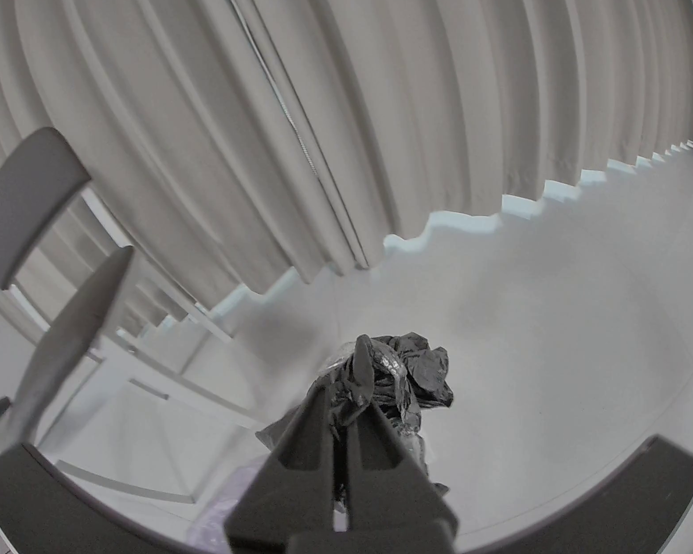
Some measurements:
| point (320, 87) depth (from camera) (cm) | 37 |
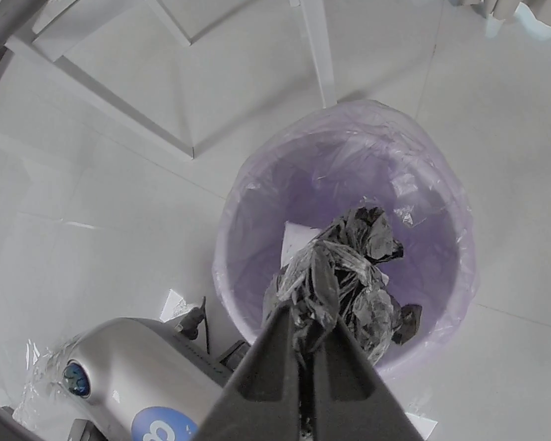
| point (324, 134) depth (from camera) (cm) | 23 |
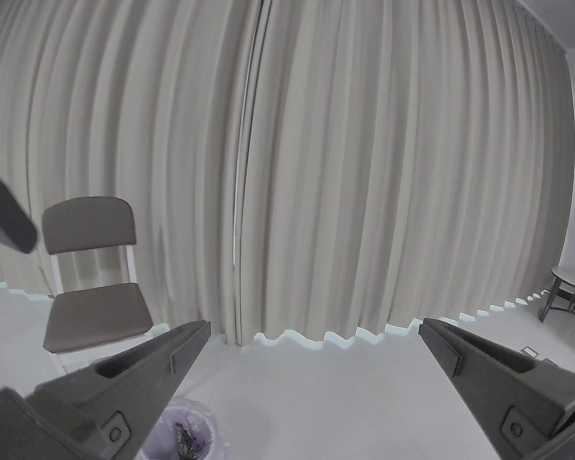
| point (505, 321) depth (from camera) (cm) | 124 |
